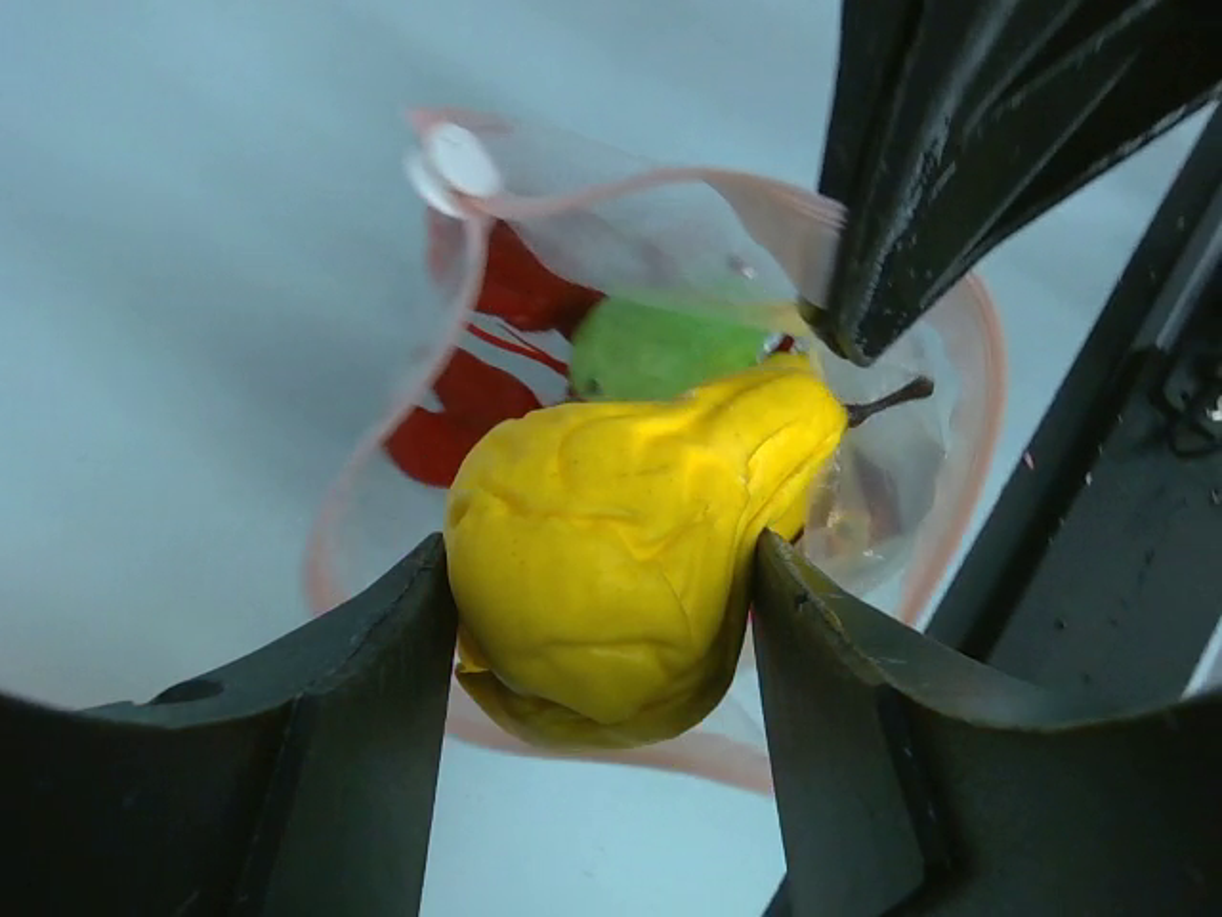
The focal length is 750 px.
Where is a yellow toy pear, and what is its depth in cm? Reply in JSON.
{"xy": [621, 545], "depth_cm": 12.6}
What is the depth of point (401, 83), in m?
0.415
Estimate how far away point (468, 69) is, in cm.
42.1
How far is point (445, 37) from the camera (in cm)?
42.0
